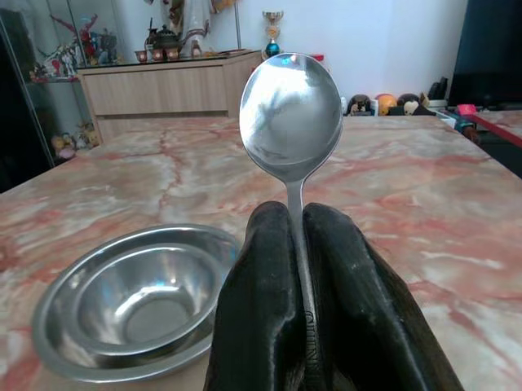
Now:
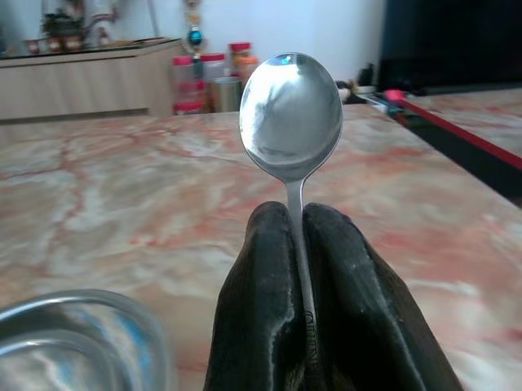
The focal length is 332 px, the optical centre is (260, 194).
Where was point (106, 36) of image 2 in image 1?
[198, 47]
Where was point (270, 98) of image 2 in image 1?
moved
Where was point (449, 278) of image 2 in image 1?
[477, 255]
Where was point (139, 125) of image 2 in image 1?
[221, 124]
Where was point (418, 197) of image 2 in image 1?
[465, 196]
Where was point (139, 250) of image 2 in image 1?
[224, 213]
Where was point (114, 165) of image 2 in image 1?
[202, 153]
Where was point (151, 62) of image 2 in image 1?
[234, 70]
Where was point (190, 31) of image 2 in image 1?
[269, 43]
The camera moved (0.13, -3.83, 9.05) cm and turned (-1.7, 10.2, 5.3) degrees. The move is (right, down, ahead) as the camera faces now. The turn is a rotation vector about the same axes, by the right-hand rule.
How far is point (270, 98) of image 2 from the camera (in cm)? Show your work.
Same point in image 1: it moved, so can't triangulate
Depth by eye ≈ 12.6 cm
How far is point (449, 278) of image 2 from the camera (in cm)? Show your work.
Same point in image 1: (477, 255)
Lens distortion: small
Without the rotation = (477, 255) rotated by (1.7, -10.2, -5.3) degrees = (404, 224)
Disparity in y = 224 − 278 = -54 px
Pixels from centre = 224 − 194 = 30 px
Depth = (focal length × move down − pixels from centre × move ahead) / disparity = (332 × (-3.83) − 30 × 9.05) / (-54) = (-1271.56 − 271.5) / (-54) = -1543.06 / (-54) = 28.6 cm
